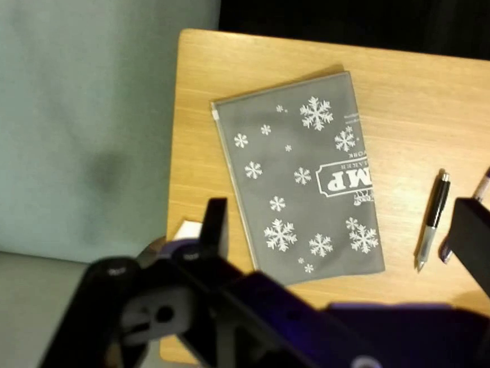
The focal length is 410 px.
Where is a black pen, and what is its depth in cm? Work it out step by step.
Position in the image: (440, 189)
Opposite edges: (420, 270), (445, 172)
Size in the image = √((445 − 420)² + (270 − 172)²) = 101 px
Real size ≈ 14.1 cm
Distance from the camera = focal length × real size / size in the image = 410 × 14.1 / 101 = 57.2 cm
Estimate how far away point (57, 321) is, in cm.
76.8
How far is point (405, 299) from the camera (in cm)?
58.8
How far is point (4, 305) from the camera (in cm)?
78.0
